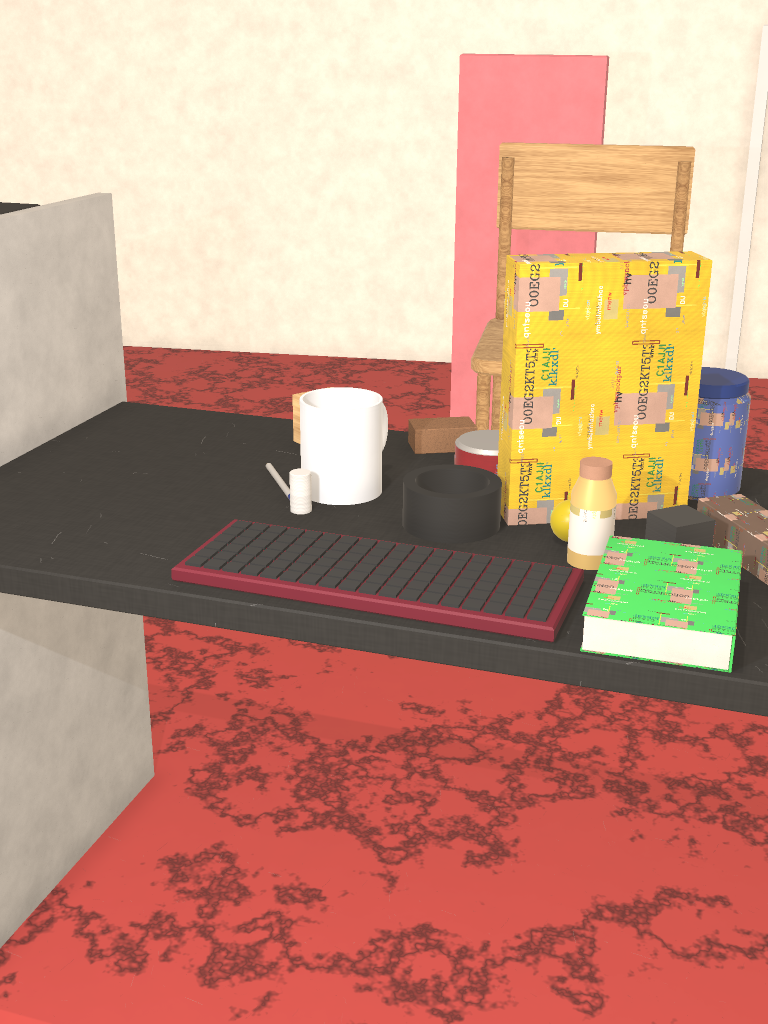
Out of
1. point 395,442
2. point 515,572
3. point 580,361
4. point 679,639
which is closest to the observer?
point 679,639

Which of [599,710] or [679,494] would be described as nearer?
[679,494]

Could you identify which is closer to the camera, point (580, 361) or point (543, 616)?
point (543, 616)

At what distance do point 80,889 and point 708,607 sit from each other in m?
1.029

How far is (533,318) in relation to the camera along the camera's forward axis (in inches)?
46.89

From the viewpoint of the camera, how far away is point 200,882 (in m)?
1.675

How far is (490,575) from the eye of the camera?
3.649ft

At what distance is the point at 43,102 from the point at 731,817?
3.456 m

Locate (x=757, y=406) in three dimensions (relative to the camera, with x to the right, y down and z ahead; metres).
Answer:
(1.156, -0.326, 3.805)

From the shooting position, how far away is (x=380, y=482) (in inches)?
52.97

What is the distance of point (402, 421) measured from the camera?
363.8 centimetres

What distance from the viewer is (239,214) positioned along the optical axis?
4226 mm

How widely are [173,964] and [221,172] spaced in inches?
125.06

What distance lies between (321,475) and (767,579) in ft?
1.535

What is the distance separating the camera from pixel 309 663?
2253 mm

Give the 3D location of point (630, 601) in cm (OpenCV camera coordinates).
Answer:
(20.6, 7.5, 102.5)

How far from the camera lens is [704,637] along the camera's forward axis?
3.216 ft
